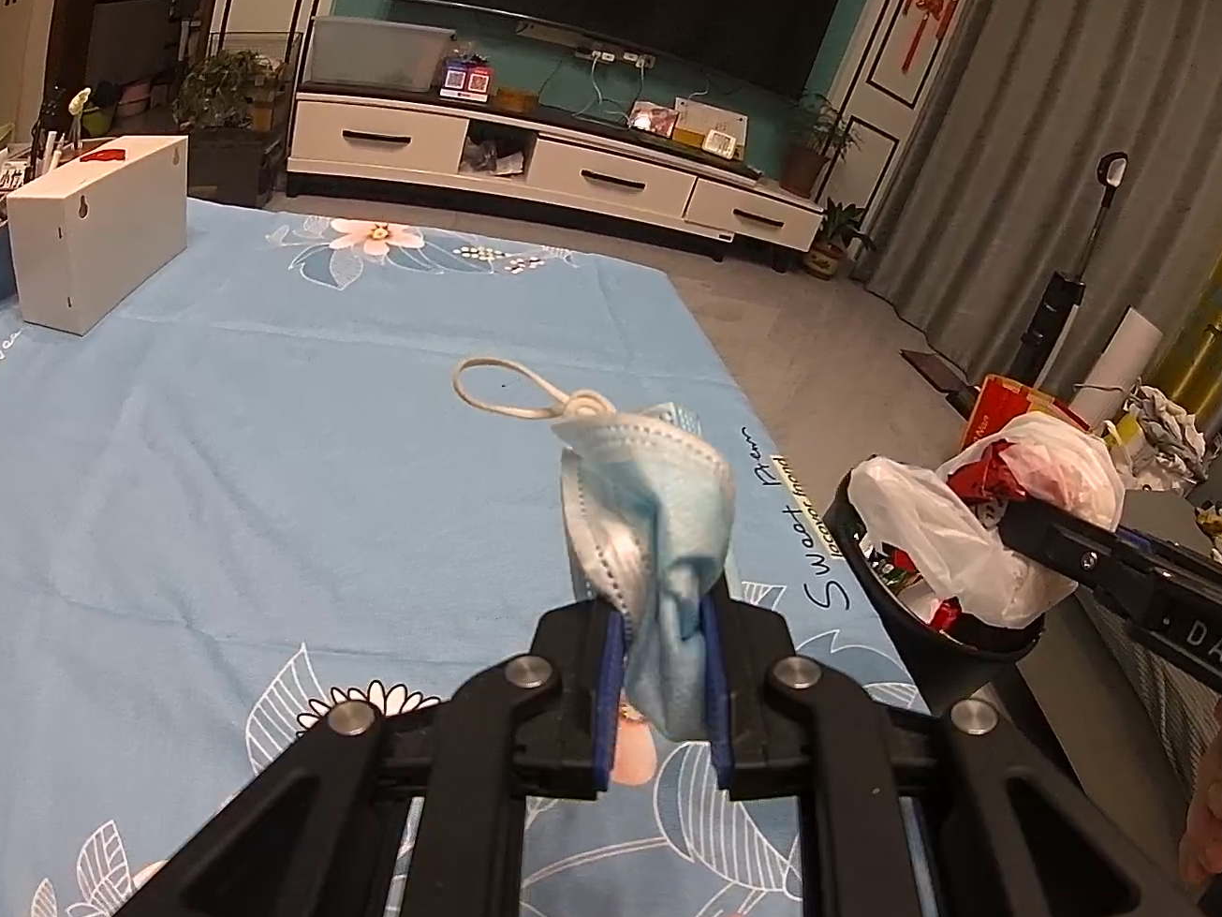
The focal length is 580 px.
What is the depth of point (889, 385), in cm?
182.6
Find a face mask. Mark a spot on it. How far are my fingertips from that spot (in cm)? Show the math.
Where the fingertips would meet: at (656, 570), depth: about 13.1 cm
Face mask: at (647, 495), depth: about 10.0 cm
Ahead = object depth - fingertip depth = 10.0 - 13.1 = -3.1 cm
Right of the fingertips: about -0.2 cm
Down from the fingertips: about -2.2 cm
Distance = sqrt(ahead^2 + right^2 + down^2) = sqrt((-3.1)^2 + (-0.2)^2 + (-2.2)^2) = 3.8 cm
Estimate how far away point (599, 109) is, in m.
1.971
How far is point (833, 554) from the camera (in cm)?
38.0
